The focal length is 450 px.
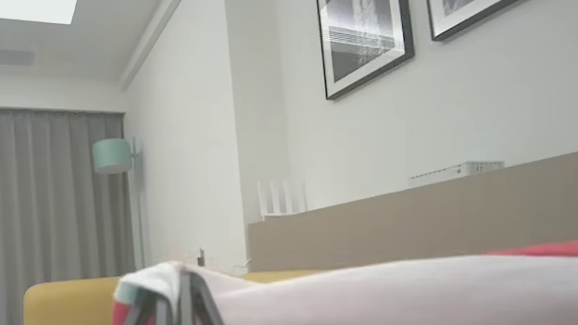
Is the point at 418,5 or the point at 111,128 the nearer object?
the point at 418,5

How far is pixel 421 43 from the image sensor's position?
1622 millimetres

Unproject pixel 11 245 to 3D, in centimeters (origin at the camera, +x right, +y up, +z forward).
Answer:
(-210.0, -59.9, 307.6)

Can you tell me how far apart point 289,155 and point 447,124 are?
32.52 inches

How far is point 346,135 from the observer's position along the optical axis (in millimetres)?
1884

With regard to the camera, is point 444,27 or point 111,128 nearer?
point 444,27

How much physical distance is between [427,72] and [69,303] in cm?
219.2

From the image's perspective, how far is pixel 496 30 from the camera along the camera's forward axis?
141.8 cm

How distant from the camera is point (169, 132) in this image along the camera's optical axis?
291.1 cm

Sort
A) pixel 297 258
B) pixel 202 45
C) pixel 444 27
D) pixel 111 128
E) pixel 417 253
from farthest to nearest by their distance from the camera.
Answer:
1. pixel 111 128
2. pixel 202 45
3. pixel 297 258
4. pixel 444 27
5. pixel 417 253

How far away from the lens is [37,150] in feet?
11.063

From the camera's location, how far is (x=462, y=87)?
1.491 metres

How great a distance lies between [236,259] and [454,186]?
118.2 cm

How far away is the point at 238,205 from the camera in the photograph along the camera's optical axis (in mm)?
2119

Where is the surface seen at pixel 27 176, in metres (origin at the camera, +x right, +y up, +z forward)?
(-2.036, -0.066, 3.277)

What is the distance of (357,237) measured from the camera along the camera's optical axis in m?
1.449

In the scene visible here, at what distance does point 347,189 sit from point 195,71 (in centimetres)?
116.2

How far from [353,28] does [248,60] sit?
56.9 centimetres

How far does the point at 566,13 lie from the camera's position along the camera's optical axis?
1.281m

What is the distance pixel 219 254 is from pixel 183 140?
2.531 feet

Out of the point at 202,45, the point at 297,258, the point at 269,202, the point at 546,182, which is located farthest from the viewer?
the point at 202,45

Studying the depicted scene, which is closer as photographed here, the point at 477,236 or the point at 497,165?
the point at 477,236

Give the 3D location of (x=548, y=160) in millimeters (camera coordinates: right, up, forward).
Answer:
(489, -6, 1023)
